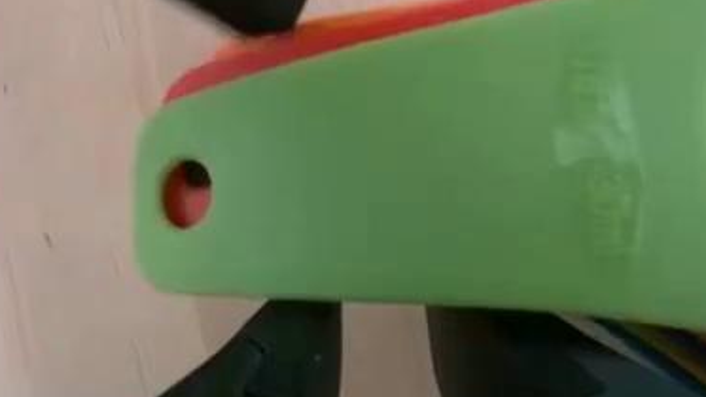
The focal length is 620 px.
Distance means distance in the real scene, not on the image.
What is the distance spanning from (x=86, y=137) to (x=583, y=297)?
0.132 meters

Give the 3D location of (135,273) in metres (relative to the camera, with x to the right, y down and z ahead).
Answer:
(-0.053, 0.018, 0.149)

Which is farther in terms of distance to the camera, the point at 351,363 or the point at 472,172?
the point at 351,363

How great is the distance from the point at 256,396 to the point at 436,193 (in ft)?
0.101

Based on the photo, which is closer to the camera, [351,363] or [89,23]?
[351,363]

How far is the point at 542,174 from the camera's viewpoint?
0.069 metres

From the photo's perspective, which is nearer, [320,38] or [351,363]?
[320,38]

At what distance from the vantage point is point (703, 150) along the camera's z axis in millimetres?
65

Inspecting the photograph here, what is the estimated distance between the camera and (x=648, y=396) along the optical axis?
0.062 meters

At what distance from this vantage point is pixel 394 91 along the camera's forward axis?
0.074 m

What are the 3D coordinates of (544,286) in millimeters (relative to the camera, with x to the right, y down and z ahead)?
(22, 10, 71)

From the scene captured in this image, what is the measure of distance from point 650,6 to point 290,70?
0.140ft

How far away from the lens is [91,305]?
0.149 meters

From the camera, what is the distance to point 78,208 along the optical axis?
0.505ft

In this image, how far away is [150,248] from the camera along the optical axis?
0.089 meters

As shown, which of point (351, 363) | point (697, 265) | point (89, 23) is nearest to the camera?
point (697, 265)

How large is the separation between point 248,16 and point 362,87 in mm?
18

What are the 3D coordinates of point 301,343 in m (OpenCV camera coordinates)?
(-0.006, 0.017, 0.071)

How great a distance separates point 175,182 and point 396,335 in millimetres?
68

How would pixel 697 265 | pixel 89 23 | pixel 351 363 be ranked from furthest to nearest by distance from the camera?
pixel 89 23, pixel 351 363, pixel 697 265

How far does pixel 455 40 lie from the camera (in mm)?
71

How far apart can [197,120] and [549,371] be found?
55 millimetres

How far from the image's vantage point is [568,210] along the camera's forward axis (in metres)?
0.069
